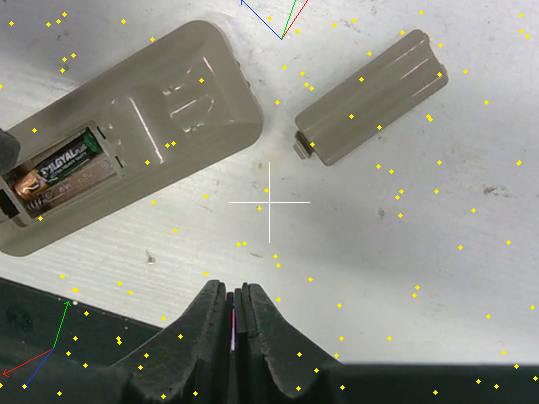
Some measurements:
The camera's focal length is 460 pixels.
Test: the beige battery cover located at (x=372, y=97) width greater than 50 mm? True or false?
False.

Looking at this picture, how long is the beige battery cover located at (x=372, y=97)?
61 mm.

